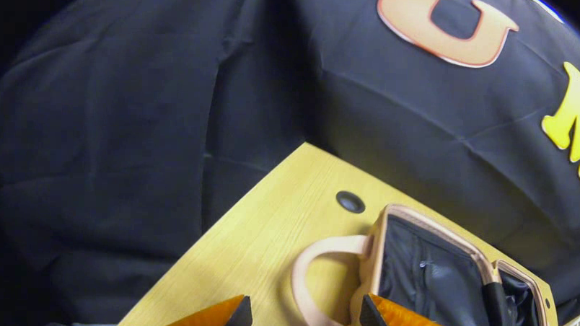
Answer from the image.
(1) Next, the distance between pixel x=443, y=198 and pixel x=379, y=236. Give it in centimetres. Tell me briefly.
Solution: About 30.7 cm apart.
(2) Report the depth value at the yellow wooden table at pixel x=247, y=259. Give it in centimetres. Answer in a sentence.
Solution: It's about 17.6 cm away.
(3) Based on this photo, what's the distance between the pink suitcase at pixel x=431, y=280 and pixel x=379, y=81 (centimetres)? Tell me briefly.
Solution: Approximately 34.6 cm.
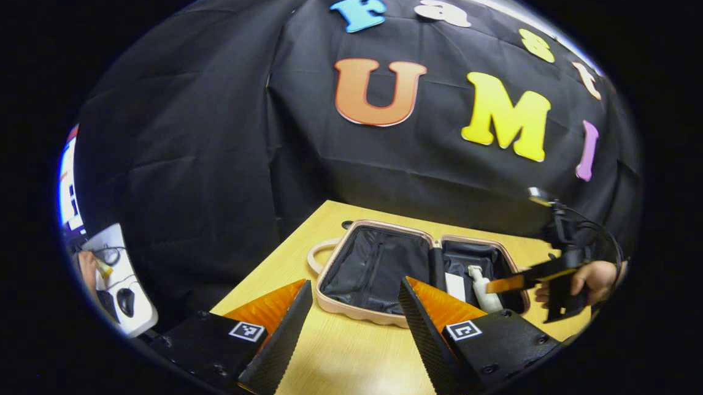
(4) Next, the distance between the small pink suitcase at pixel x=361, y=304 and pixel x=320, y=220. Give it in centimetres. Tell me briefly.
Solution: About 33.4 cm apart.
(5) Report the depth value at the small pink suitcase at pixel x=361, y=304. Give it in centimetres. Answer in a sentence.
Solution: It's about 26.9 cm away.
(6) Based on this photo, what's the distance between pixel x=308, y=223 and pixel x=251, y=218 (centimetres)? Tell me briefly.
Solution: Approximately 29.9 cm.
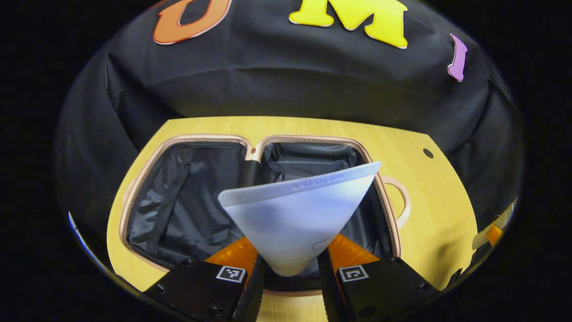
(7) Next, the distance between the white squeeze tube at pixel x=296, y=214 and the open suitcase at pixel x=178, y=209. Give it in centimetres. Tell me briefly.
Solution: About 22.9 cm apart.
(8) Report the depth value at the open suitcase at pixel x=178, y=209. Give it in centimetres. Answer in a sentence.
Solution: It's about 19.4 cm away.
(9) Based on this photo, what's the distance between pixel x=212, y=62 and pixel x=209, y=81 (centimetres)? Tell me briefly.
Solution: Approximately 6.7 cm.
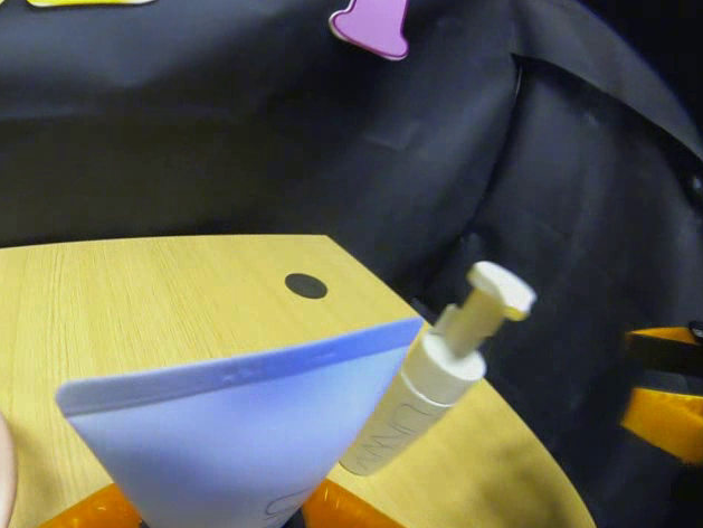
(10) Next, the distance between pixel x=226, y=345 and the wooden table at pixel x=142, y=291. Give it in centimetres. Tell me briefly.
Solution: About 10.6 cm apart.
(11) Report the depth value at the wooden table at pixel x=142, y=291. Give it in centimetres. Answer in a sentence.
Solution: It's about 29.4 cm away.
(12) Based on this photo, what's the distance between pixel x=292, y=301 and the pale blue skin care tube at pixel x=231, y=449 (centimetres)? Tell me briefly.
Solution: Approximately 33.2 cm.
